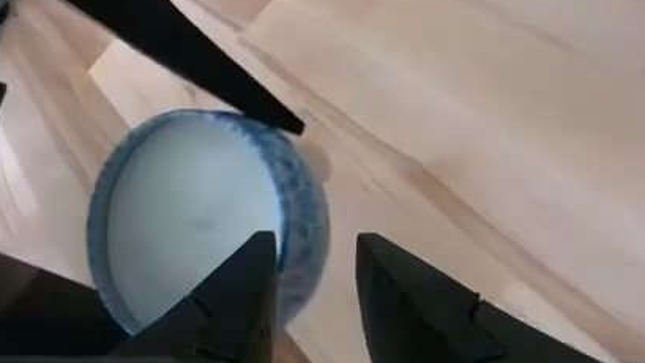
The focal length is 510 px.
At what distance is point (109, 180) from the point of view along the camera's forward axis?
0.451ft

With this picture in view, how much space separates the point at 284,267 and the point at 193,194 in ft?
0.115

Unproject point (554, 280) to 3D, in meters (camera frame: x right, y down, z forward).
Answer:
(0.087, 0.037, 0.203)

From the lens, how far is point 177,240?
132 millimetres

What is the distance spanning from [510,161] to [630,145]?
1.69 inches

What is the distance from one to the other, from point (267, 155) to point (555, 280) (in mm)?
138

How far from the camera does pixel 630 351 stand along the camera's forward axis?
186mm

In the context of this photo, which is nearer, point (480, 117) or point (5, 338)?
point (5, 338)

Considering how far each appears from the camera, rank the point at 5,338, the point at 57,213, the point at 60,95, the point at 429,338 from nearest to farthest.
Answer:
1. the point at 429,338
2. the point at 5,338
3. the point at 57,213
4. the point at 60,95

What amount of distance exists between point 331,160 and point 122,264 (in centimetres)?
14.4

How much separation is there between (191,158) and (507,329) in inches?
3.55

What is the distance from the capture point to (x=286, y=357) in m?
0.236

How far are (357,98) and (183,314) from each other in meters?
0.210

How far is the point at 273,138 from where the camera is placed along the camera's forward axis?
125 mm

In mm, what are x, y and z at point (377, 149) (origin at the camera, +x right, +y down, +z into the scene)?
(26, -16, 252)

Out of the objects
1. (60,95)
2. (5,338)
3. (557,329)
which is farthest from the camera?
(60,95)

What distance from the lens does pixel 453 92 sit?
0.805 ft

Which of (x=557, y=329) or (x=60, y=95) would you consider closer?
(x=557, y=329)

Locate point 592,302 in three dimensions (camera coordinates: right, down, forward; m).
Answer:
(0.098, 0.044, 0.195)

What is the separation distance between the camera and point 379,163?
24.9cm

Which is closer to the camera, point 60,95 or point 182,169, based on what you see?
point 182,169

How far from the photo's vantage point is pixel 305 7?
0.992 ft

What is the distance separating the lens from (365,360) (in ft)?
0.725
